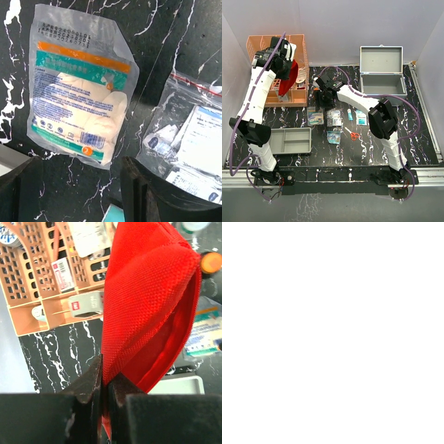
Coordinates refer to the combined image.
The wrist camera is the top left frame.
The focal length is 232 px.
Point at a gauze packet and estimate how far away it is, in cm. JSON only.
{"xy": [78, 111], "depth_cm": 20.6}
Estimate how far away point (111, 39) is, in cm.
17.7
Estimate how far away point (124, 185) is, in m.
0.13
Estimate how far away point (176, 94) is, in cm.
18.1
